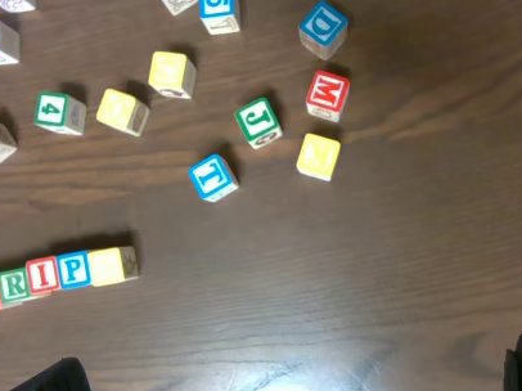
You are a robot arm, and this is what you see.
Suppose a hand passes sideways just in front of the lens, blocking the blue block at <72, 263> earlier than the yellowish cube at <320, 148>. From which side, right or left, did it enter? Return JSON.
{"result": "left"}

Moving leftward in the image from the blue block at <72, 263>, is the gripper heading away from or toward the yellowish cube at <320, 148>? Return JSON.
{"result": "away from"}

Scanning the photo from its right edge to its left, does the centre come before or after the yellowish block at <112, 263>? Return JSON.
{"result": "before"}

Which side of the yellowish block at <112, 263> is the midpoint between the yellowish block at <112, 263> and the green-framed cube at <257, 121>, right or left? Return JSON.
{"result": "right"}

